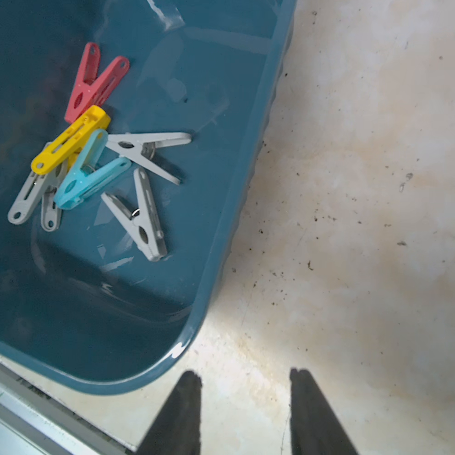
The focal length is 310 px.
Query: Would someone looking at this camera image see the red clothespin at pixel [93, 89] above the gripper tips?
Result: yes
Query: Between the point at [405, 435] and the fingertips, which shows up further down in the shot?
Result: the point at [405, 435]
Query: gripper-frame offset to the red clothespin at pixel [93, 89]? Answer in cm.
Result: left: 11, up: 5 and forward: 15
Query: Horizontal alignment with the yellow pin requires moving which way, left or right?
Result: left
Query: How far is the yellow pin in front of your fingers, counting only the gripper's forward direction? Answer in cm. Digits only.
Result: 13
